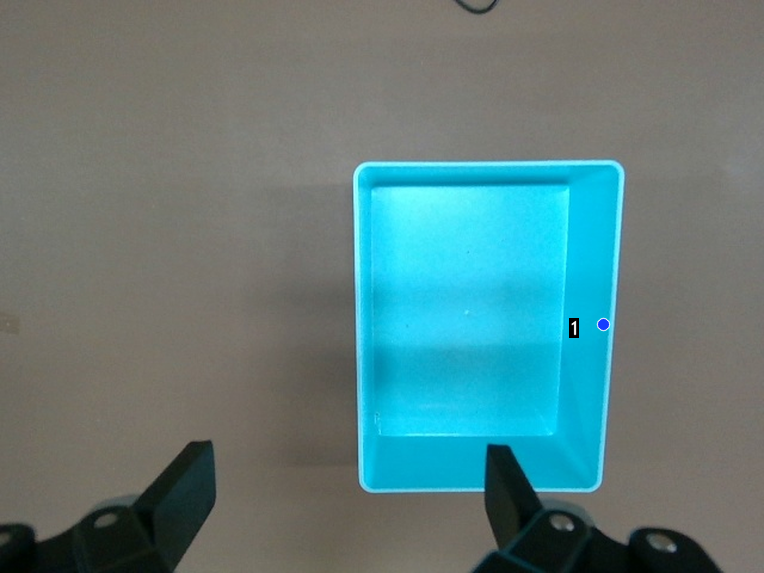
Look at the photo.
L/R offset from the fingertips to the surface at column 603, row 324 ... Right 0.22 m.
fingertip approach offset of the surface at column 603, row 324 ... 0.27 m.
